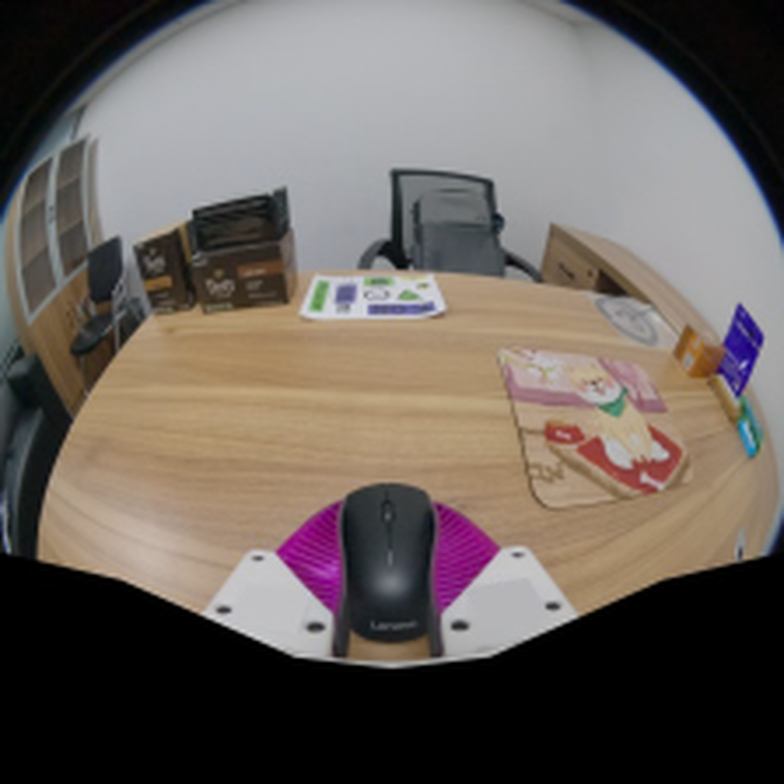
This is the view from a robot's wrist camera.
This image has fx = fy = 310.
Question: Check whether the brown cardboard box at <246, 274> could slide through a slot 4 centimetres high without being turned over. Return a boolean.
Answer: false

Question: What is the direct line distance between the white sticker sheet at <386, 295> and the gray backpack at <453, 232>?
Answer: ~69.0 centimetres

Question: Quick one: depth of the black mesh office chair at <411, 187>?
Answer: ~98.0 centimetres

